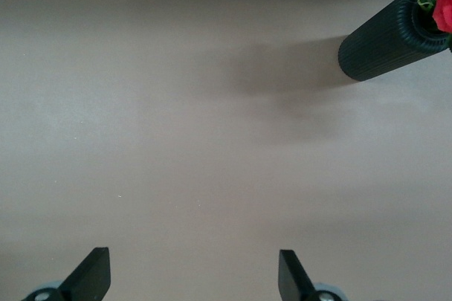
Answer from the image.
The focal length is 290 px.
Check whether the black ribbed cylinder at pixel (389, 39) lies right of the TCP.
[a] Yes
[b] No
a

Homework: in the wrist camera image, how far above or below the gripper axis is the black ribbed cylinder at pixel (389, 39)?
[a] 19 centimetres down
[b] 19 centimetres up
b

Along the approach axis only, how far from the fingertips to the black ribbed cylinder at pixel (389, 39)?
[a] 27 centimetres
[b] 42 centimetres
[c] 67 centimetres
a

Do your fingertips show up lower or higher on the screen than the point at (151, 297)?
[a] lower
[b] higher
b

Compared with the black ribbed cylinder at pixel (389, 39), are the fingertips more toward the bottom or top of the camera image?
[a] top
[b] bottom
b

